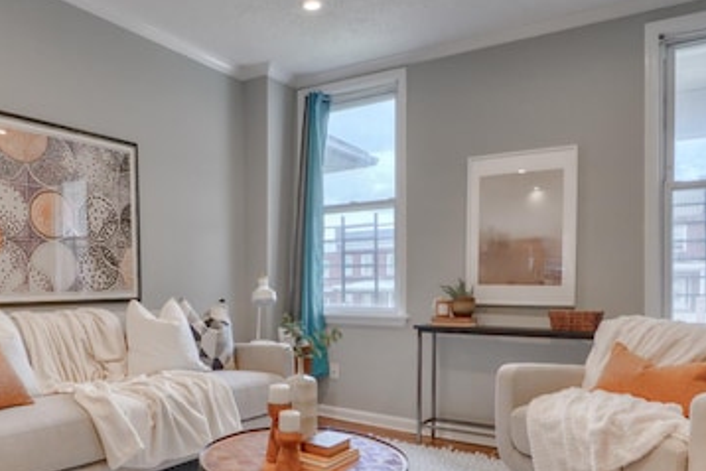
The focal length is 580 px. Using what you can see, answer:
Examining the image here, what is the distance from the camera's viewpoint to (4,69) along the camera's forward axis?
285cm

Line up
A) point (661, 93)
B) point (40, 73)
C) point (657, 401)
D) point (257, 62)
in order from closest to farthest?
point (657, 401) < point (40, 73) < point (661, 93) < point (257, 62)

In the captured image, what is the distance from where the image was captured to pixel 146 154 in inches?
144

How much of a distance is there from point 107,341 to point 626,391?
99.2 inches

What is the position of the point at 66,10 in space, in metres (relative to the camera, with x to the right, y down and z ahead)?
(-1.61, -1.25, 3.17)

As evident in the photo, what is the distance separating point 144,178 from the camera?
362cm

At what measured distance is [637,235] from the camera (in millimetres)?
3602

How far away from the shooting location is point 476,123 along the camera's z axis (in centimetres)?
409

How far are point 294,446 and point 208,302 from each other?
7.78 feet

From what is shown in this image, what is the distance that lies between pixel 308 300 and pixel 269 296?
709 millimetres

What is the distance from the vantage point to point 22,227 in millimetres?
2867

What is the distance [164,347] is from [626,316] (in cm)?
249

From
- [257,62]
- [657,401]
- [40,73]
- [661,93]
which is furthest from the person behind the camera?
[257,62]

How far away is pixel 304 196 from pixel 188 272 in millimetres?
1080

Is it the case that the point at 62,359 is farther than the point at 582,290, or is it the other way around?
the point at 582,290

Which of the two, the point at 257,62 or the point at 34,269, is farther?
the point at 257,62

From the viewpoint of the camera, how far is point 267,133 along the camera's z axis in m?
4.43

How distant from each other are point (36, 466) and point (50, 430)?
132 mm

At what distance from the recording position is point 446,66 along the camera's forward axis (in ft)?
13.8

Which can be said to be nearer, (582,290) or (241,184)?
(582,290)

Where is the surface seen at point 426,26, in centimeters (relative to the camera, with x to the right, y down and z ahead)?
(44, -131, 388)

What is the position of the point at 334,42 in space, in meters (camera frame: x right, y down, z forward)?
(-0.15, -1.30, 4.06)

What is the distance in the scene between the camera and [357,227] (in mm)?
4483
